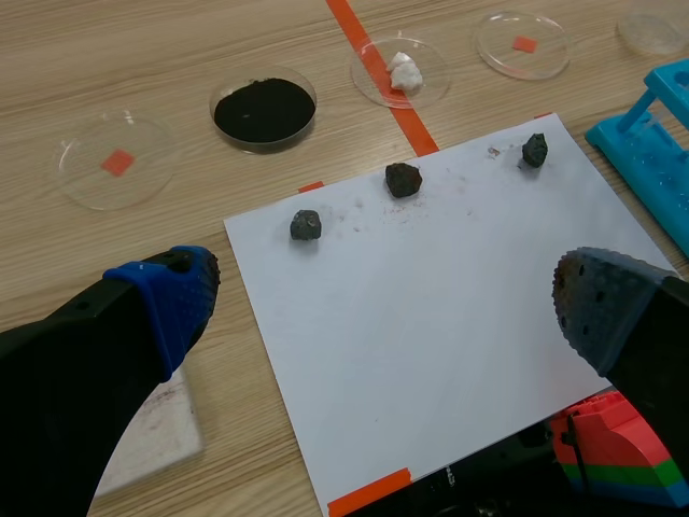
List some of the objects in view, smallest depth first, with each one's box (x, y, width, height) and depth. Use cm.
red plastic block: [550, 391, 121, 76]; 22.4 cm
white paper sheet: [225, 115, 446, 400]; 28.2 cm
dark rock: [290, 210, 32, 30]; 29.5 cm
dark rock: [385, 163, 37, 35]; 31.8 cm
dark rock: [522, 134, 26, 34]; 33.2 cm
clear petri dish: [56, 110, 119, 100]; 33.4 cm
red plastic block: [101, 149, 34, 29]; 33.4 cm
black powder: [213, 79, 102, 64]; 36.0 cm
white chunk: [391, 61, 32, 32]; 36.9 cm
clear petri dish: [209, 66, 109, 88]; 37.6 cm
white chunk: [386, 52, 27, 20]; 37.6 cm
clear petri dish: [350, 36, 100, 73]; 38.8 cm
clear petri dish: [475, 12, 96, 68]; 41.0 cm
red plastic block: [512, 36, 26, 17]; 41.1 cm
clear petri dish: [618, 0, 71, 55]; 42.6 cm

